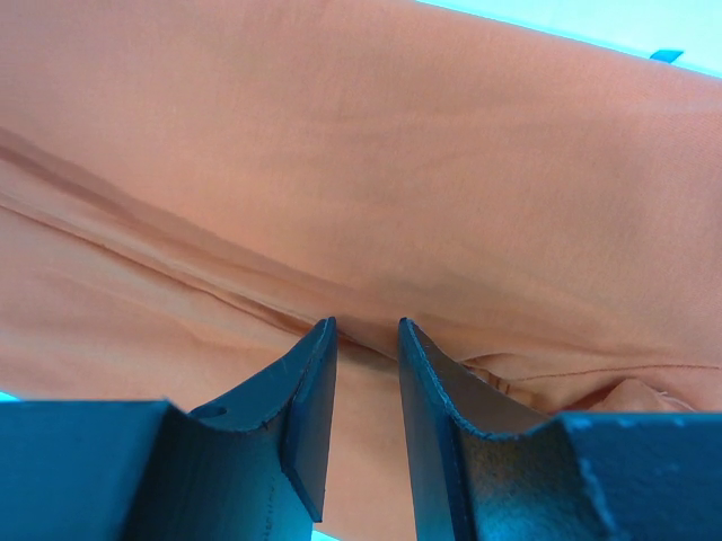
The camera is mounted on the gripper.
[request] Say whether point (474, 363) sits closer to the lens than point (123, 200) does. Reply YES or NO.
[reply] YES
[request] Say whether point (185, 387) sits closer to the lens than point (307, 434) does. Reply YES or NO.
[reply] NO
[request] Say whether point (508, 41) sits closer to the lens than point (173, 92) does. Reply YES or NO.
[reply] YES
